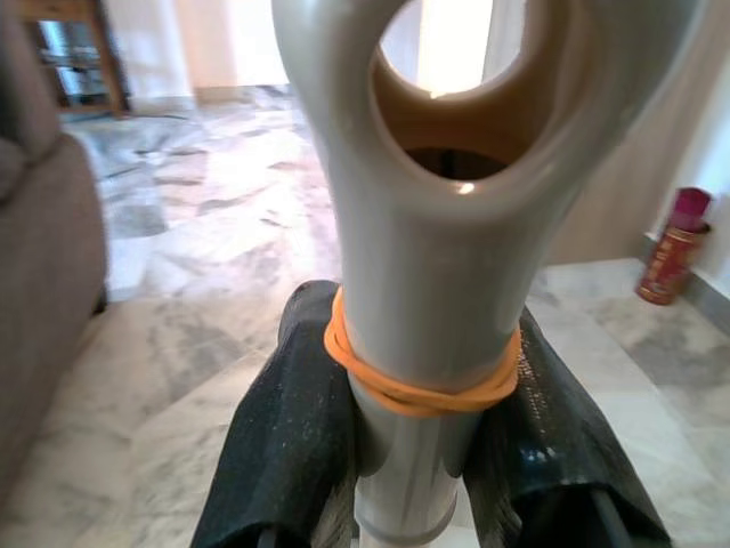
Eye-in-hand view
Check whether the spot at pixel (179, 346) lies at a greater depth than the spot at pixel (157, 446).

Yes

The spot at pixel (134, 500) and the spot at pixel (356, 345): which is further from the camera?

spot at pixel (134, 500)

Quick one: the spot at pixel (666, 394) or the spot at pixel (423, 424), which is farther out from the camera?

spot at pixel (666, 394)

What's the camera depth reading for the spot at pixel (668, 497), in cm? Round it.

84

Give me the direct distance from the spot at pixel (666, 394) to the spot at pixel (134, 500). [cm] Round it.

110

